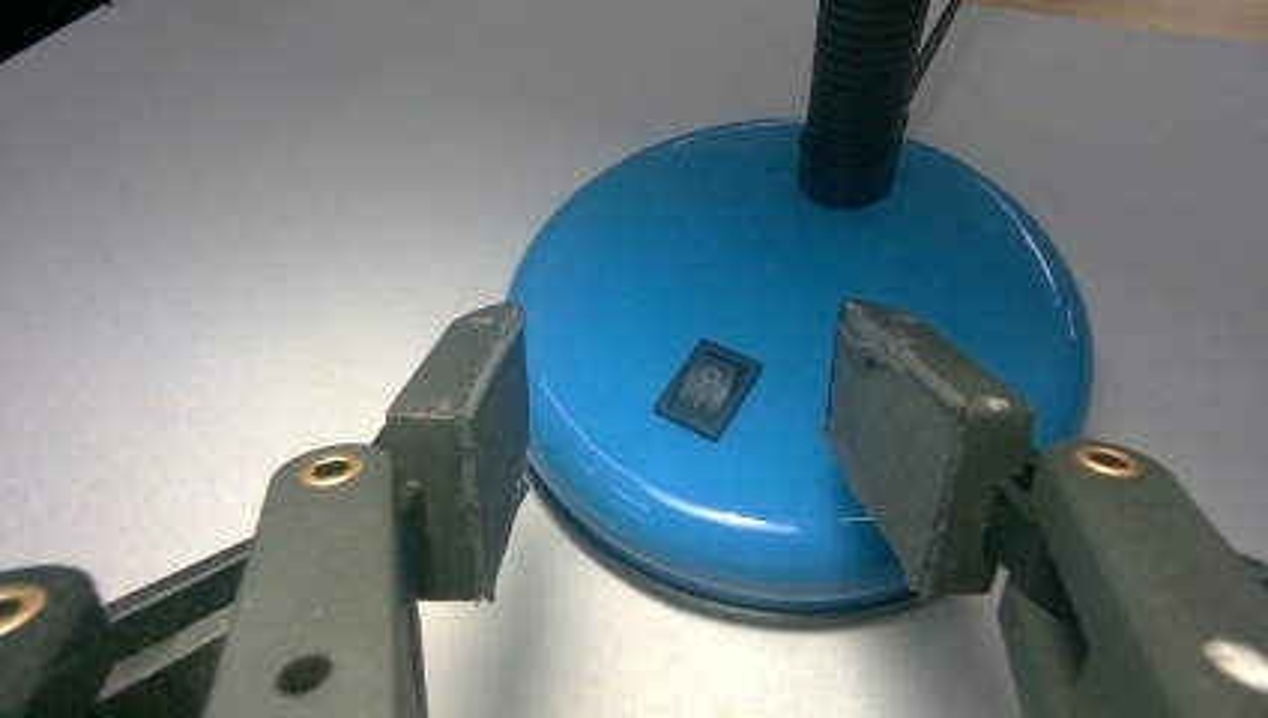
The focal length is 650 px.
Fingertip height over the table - 4.7 centimetres
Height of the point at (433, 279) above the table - 0.0 centimetres
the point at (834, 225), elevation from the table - 2.5 centimetres
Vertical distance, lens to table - 14.3 centimetres
